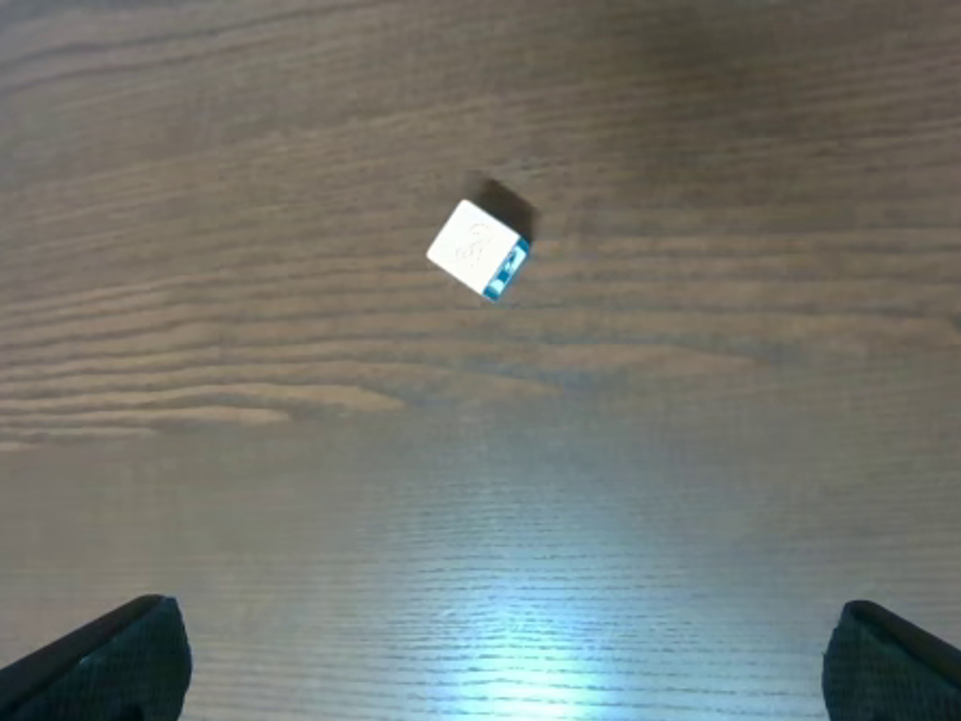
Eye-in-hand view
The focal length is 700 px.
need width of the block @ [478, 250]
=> 37 mm
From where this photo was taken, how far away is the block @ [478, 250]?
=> About 296 mm.
